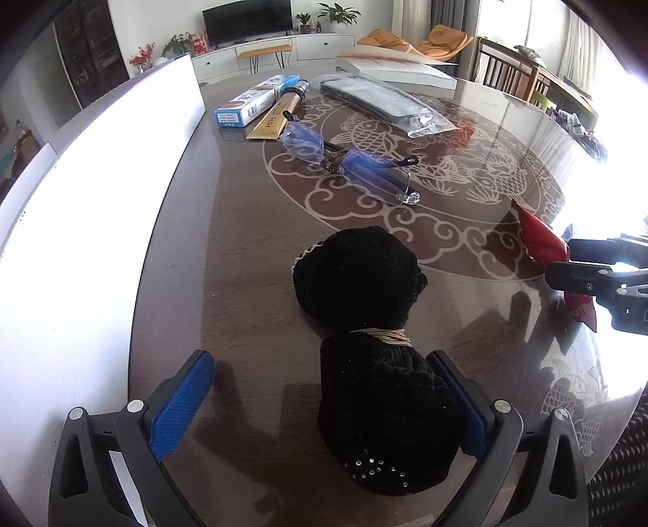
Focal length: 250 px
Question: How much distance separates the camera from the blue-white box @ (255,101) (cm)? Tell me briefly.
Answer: The depth of the blue-white box @ (255,101) is 22.2 centimeters.

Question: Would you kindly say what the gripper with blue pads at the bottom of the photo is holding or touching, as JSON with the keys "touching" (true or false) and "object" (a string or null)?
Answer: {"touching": true, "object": "black velvety item tied in the middle"}

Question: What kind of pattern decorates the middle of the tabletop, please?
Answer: Ornate swirls and floral shapes

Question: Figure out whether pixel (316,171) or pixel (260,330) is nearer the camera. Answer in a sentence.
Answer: Of pixel (260,330) and pixel (316,171), the camera is closer to pixel (260,330).

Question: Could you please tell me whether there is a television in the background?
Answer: Yes, there is a television in the background.

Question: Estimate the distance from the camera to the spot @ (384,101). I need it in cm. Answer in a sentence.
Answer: In this image, the depth of the spot @ (384,101) is roughly 23.3 centimeters.

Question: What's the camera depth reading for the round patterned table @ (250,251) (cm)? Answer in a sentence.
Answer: The distance from the camera to the round patterned table @ (250,251) comes out to 14.7 centimeters.

